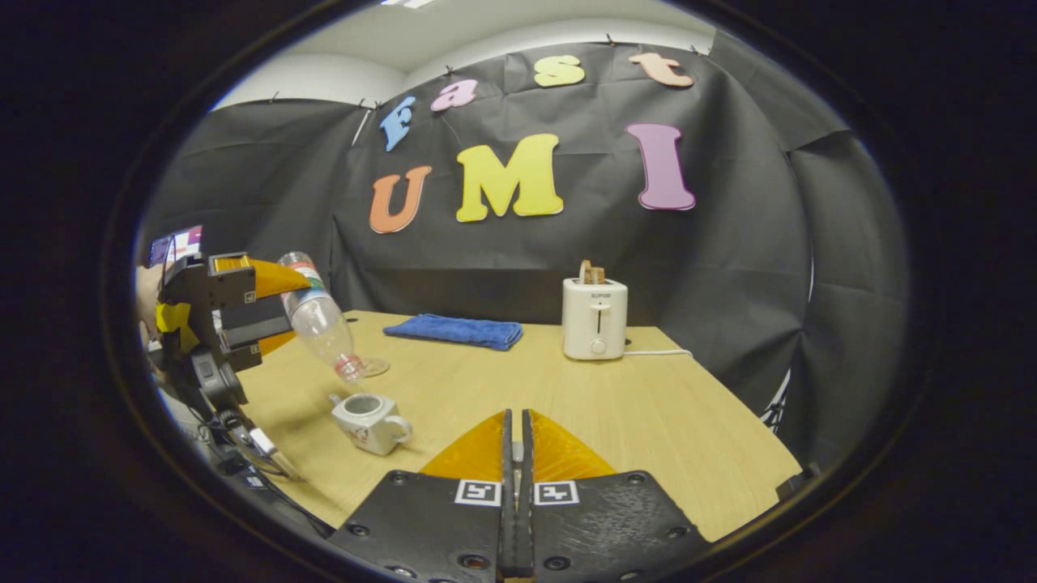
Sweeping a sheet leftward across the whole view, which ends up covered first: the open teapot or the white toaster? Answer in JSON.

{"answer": "the white toaster"}

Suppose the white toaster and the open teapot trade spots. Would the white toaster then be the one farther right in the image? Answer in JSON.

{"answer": "no"}

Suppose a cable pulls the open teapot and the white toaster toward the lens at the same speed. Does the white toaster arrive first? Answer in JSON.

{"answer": "no"}

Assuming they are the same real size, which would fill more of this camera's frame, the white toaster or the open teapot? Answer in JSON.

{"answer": "the open teapot"}

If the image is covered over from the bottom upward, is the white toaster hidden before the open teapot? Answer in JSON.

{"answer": "no"}

